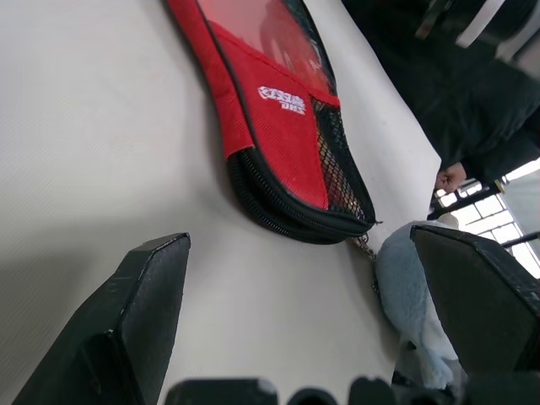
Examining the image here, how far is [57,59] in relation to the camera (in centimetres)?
12.7

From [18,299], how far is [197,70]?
0.146 meters

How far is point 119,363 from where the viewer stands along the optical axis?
6.0 centimetres

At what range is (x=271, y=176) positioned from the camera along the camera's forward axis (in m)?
0.166

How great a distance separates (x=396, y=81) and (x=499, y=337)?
2.574ft

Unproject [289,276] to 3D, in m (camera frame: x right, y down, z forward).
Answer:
(0.013, 0.038, 0.181)

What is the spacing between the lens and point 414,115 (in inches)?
30.91

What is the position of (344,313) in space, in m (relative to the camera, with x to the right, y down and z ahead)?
(0.050, 0.068, 0.210)

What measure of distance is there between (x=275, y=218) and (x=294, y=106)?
90 mm

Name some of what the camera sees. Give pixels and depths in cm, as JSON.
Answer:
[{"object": "paddle", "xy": [283, 38], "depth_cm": 27.0}]

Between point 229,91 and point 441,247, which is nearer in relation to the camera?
point 441,247

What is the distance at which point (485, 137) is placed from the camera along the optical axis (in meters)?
0.802

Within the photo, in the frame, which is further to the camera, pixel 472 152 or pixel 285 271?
pixel 472 152

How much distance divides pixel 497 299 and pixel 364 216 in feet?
0.543

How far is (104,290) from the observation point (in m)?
0.067

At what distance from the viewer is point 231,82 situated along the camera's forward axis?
179mm

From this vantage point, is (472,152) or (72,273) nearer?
(72,273)

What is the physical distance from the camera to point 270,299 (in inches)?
6.41
